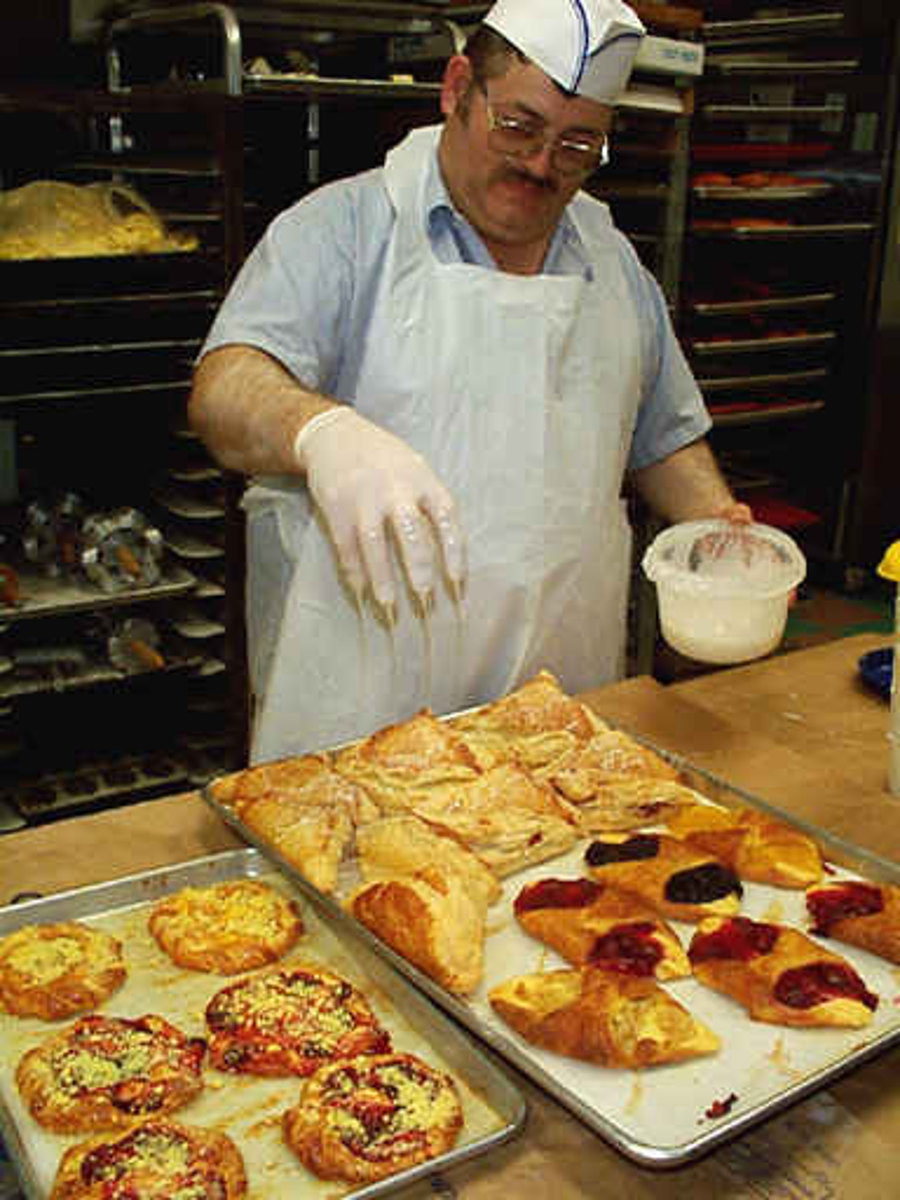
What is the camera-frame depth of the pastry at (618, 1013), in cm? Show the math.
Edges: (490, 998), (717, 1041)
True size across the line of sight ≈ 21.3 cm
Size in pixels = √((717 − 490)² + (1041 − 998)²) = 231 px
Focal length ≈ 1260 px
Distance = focal length × true size ÷ size in pixels = 1260 × 21.3 ÷ 231 = 116.2 cm
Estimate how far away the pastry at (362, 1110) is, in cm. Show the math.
Edges: (283, 1118), (463, 1118)
True size across the line of sight ≈ 15.2 cm
Size in pixels = 463 − 283 = 180 px
Distance = focal length × true size ÷ size in pixels = 1260 × 15.2 ÷ 180 = 106.4 cm
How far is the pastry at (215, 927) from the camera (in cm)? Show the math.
Edges: (152, 937), (300, 914)
True size across the line of sight ≈ 15.9 cm
Size in pixels = √((300 − 152)² + (937 − 914)²) = 150 px
Distance = focal length × true size ÷ size in pixels = 1260 × 15.9 ÷ 150 = 133.6 cm
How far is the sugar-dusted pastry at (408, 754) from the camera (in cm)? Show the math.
Edges: (351, 782), (462, 734)
True size across the line of sight ≈ 15.7 cm
Size in pixels = √((462 − 351)² + (782 − 734)²) = 121 px
Distance = focal length × true size ÷ size in pixels = 1260 × 15.7 ÷ 121 = 163.5 cm
